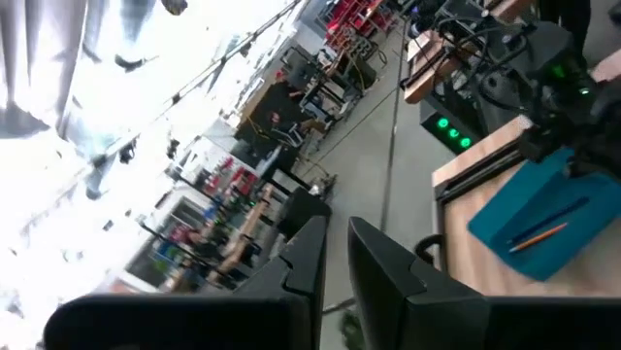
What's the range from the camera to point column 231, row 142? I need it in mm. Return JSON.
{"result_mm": 5151}
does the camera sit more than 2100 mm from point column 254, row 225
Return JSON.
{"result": true}
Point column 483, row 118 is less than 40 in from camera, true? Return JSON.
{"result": false}
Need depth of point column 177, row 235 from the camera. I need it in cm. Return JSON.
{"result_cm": 438}
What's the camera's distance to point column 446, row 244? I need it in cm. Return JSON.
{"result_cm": 85}
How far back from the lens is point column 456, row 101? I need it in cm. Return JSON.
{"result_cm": 221}
